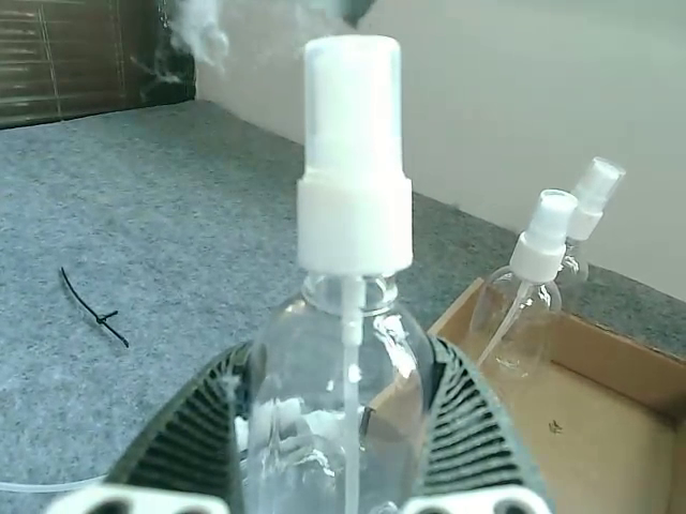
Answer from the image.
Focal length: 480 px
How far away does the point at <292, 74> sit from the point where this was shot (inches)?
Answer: ~23 in
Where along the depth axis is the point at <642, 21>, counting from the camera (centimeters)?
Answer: ~36 cm
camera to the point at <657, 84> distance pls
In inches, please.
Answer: ~15 in
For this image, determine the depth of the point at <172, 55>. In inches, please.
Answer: ~27 in
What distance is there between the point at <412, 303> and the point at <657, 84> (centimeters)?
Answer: ~25 cm
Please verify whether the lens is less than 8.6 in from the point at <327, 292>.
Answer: Yes
